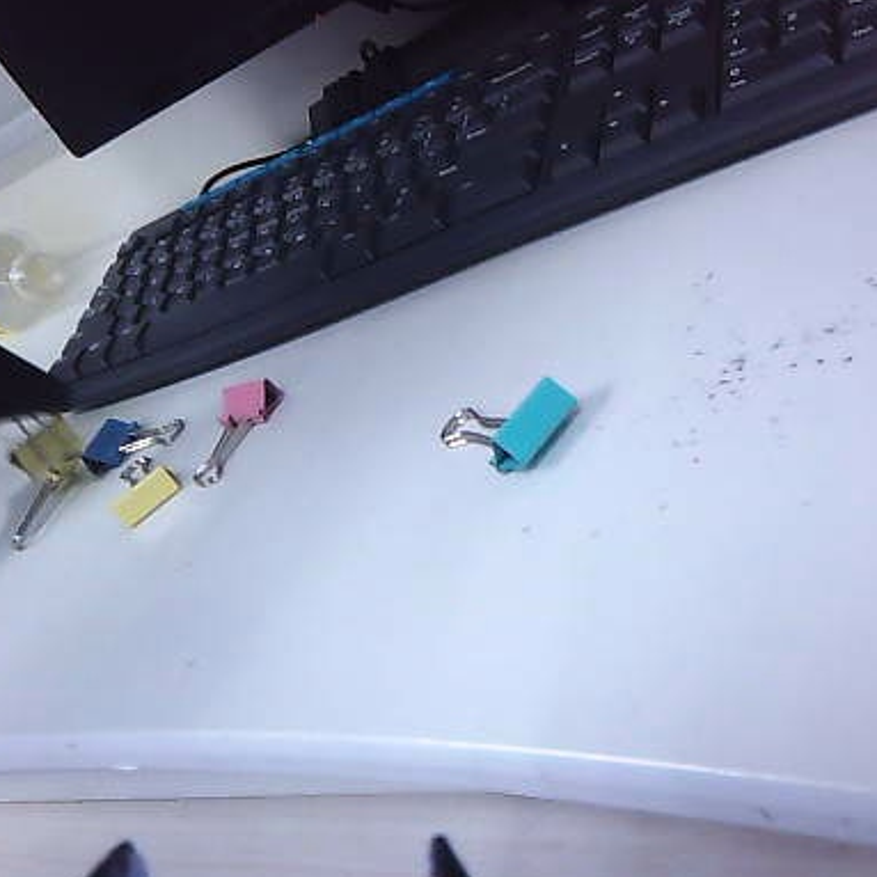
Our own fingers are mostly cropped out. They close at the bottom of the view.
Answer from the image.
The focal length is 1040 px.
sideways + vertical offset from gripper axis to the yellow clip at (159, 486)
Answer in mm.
Go 86 mm left and 143 mm down.

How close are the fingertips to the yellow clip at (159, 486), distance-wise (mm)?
Around 320 mm to the yellow clip at (159, 486).

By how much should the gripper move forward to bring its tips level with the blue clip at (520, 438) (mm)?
About 182 mm along the axis.

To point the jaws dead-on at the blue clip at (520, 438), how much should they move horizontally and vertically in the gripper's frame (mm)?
Shift 41 mm right and 64 mm down.

